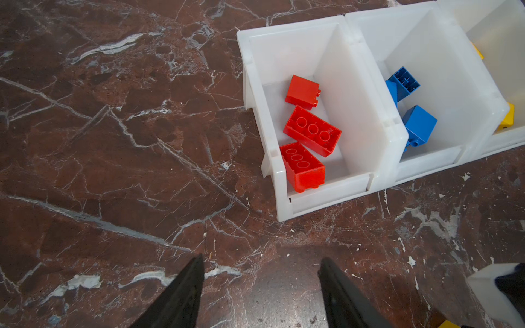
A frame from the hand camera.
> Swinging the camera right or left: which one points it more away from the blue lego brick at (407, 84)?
Left
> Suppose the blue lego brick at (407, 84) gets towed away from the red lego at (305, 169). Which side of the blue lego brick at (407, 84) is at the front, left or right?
Right
